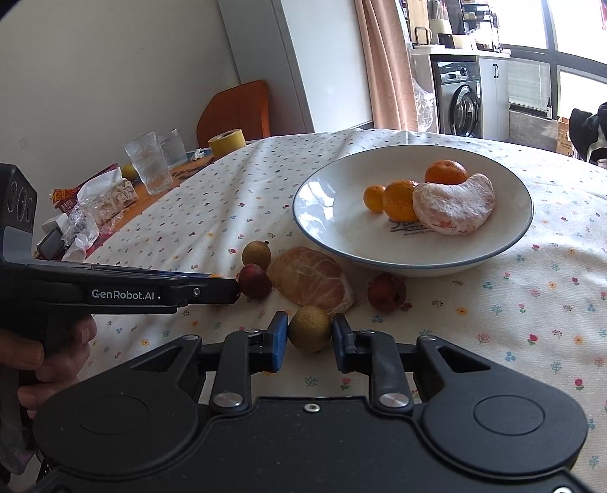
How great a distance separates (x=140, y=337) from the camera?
20.1 centimetres

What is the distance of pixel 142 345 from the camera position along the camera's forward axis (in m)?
0.192

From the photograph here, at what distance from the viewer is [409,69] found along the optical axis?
3.422 ft

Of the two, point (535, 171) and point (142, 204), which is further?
point (142, 204)

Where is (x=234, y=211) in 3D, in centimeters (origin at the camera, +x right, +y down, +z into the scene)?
(-9.1, -4.5, 32.1)

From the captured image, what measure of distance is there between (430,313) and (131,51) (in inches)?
59.81

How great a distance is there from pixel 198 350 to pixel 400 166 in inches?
11.02

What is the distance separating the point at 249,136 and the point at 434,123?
1.019 meters

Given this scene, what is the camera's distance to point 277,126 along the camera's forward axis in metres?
1.167

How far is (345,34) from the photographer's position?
0.913m

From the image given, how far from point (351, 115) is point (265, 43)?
486 millimetres

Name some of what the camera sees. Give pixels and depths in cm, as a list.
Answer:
- brownish-green round fruit [310, 328]: 12.9 cm
- dark red fruit [254, 281]: 20.3 cm
- yellow tape roll [227, 141]: 56.3 cm
- white bowl [323, 205]: 26.3 cm

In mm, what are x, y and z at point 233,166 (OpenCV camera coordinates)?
(-146, -157, 501)

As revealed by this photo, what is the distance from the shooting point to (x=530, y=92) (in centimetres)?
169.0

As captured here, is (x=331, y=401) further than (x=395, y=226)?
No

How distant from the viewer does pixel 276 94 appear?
3.504 feet

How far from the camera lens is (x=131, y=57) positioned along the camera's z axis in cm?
88.8

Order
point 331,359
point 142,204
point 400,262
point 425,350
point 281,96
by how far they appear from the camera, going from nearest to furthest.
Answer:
1. point 425,350
2. point 331,359
3. point 400,262
4. point 142,204
5. point 281,96
